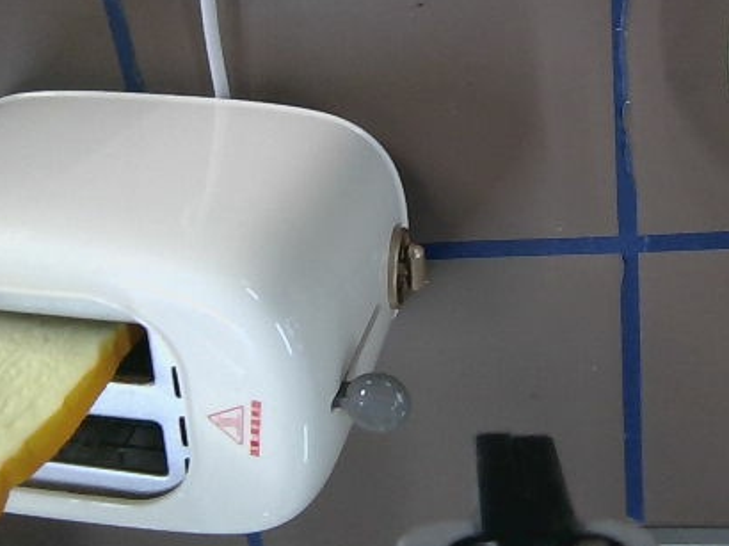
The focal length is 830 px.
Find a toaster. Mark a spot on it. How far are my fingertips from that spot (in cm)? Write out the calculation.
Where the fingertips would meet: at (512, 486), depth ~ 16.0 cm
Toaster: at (237, 228), depth ~ 29.7 cm
Ahead = object depth - fingertip depth = 29.7 - 16.0 = 13.7 cm
Right of the fingertips ~ -8.9 cm
Down from the fingertips ~ -4.3 cm
Distance = sqrt(ahead**2 + right**2 + down**2) = sqrt(13.7**2 + (-8.9)**2 + (-4.3)**2) = 16.9 cm
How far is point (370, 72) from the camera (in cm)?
40.6
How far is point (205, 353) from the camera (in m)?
0.278
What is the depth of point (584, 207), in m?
0.419
